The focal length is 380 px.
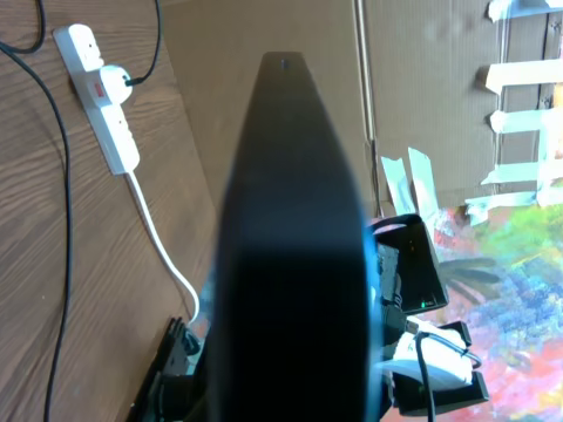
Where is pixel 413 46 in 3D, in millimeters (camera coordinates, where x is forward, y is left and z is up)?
(853, -298, 372)

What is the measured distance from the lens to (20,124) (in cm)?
41.5

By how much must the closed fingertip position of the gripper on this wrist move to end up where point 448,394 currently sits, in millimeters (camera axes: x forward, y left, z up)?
(334, -191, -176)

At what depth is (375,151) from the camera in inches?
37.67

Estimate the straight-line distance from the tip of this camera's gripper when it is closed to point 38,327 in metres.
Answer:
0.41

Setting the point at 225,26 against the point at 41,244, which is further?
the point at 225,26

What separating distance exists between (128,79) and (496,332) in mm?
1276

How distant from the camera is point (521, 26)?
840 millimetres

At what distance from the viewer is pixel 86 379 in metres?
0.46

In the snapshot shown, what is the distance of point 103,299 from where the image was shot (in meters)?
0.51

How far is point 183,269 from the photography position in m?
0.77

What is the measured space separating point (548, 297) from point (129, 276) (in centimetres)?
122.7

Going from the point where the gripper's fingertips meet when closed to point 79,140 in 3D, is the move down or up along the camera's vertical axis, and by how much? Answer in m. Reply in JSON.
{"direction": "up", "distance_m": 0.129}

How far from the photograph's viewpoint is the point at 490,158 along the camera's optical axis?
97.3 cm

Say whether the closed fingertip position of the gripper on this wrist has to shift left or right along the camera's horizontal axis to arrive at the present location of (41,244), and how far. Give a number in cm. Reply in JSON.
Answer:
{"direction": "left", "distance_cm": 26.4}

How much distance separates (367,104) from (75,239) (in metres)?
0.70

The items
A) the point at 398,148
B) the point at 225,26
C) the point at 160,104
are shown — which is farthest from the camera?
the point at 398,148

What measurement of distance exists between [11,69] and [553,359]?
5.313 feet

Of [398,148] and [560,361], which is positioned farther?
[560,361]

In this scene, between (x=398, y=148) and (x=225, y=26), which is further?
(x=398, y=148)

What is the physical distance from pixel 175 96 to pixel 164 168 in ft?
0.67

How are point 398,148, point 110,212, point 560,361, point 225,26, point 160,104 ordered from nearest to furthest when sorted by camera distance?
point 110,212
point 160,104
point 225,26
point 398,148
point 560,361

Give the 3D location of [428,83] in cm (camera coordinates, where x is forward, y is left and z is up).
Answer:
(88.9, -34.7, 30.0)

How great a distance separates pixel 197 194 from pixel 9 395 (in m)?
0.60

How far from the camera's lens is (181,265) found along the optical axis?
766mm

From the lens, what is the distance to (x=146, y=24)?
76.8 centimetres

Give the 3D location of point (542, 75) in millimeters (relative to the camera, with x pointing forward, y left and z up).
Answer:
(887, -620, 322)
